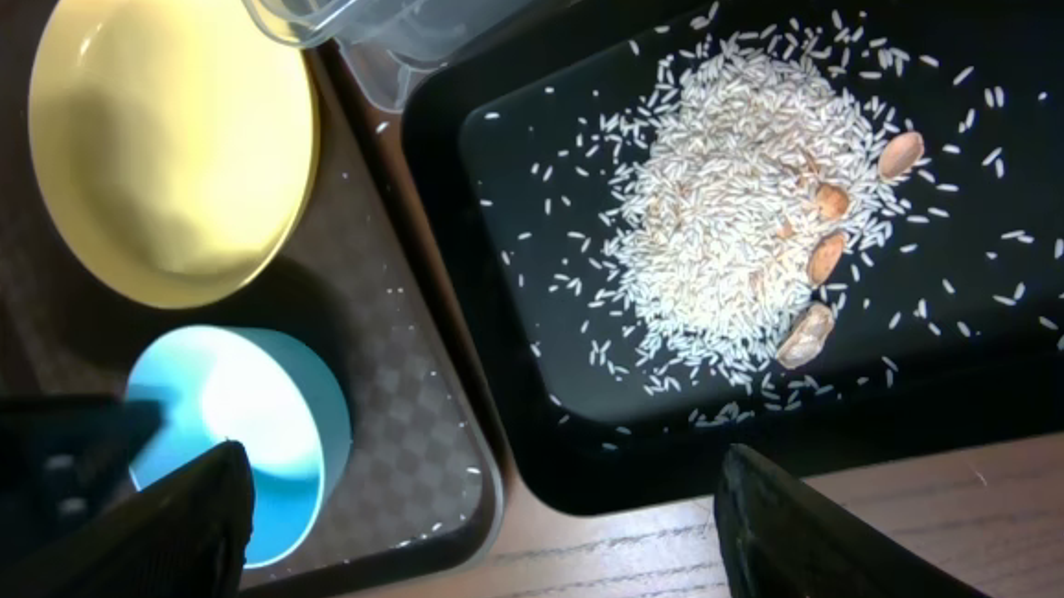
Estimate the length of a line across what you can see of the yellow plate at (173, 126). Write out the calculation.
Physical span ≈ 17.7 cm
Edge pixels: (59, 4), (273, 254)
Span in the image = √((273 - 59)² + (254 - 4)²) = 329 px
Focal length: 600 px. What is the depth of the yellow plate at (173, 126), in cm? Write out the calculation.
Depth = focal length · physical span / span in the image = 600 · 17.7 / 329 = 32.3 cm
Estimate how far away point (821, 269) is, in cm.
23.1
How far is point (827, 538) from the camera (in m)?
0.069
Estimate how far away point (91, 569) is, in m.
0.066
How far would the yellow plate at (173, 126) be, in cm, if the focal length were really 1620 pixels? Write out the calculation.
Depth = focal length · physical span / span in the image = 1620 · 17.7 / 329 = 87.2 cm
